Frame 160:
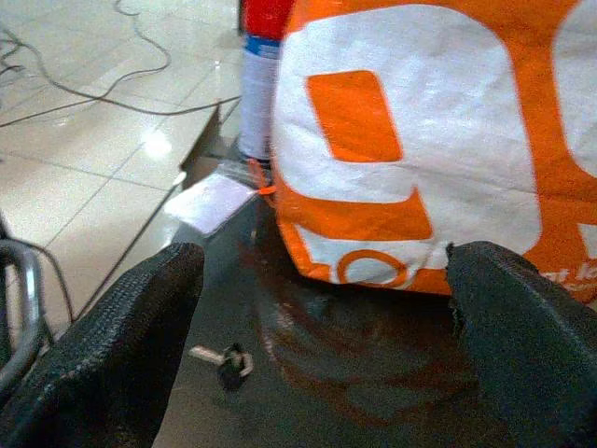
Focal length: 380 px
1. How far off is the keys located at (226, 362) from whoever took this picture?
27.1 cm
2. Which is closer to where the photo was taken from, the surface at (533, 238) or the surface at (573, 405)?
the surface at (573, 405)
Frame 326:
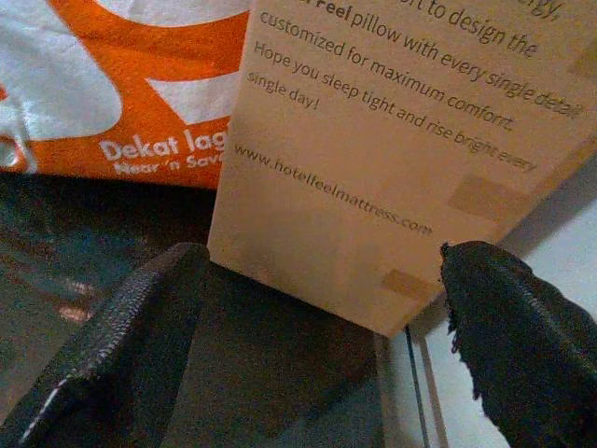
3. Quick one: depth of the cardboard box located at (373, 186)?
23.6 cm
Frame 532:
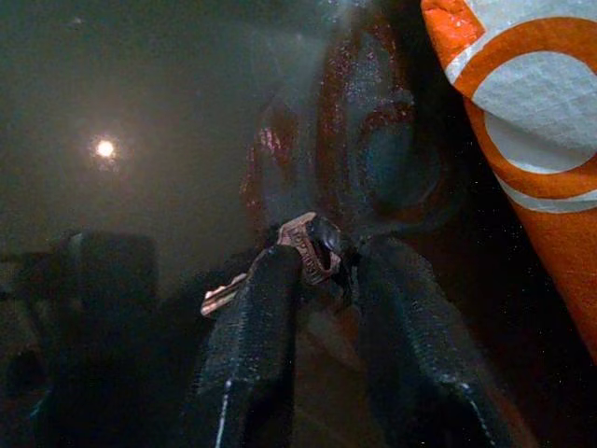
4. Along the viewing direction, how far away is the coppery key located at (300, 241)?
10.3 cm
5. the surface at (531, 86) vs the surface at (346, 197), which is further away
the surface at (346, 197)
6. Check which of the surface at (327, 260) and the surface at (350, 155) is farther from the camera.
the surface at (350, 155)
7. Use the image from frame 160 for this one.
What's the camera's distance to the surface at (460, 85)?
20.8 cm
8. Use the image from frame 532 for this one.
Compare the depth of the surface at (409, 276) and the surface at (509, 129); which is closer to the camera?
the surface at (409, 276)
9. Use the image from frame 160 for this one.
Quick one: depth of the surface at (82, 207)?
104.2 cm
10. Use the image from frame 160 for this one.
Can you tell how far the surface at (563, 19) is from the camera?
18.0 cm
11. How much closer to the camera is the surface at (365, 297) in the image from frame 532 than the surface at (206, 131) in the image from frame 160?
79.4 cm
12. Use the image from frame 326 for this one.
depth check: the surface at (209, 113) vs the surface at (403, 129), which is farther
the surface at (209, 113)
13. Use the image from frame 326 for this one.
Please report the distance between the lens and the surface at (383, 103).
20.1 cm
